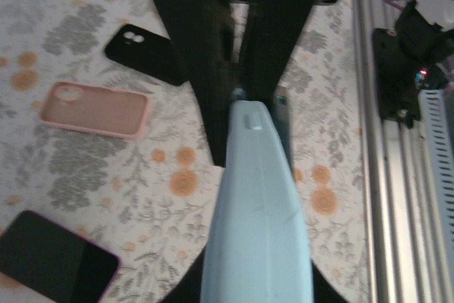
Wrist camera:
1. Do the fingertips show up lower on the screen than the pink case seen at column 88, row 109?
Yes.
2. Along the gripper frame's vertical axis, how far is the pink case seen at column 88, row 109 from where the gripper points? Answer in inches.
The TCP, moving up or down in the gripper frame to center on the pink case seen at column 88, row 109, needs to go 2.4 inches down.
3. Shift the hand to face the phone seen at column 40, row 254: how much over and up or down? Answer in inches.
You'd go 10.0 inches to the left and 7.5 inches down.
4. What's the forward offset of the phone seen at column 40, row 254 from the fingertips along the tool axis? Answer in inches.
Looks like 7.0 inches.
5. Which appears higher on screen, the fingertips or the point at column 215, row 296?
In the photo, the fingertips appear higher than the point at column 215, row 296.
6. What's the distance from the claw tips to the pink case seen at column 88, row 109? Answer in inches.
Around 16.5 inches, I'd say.
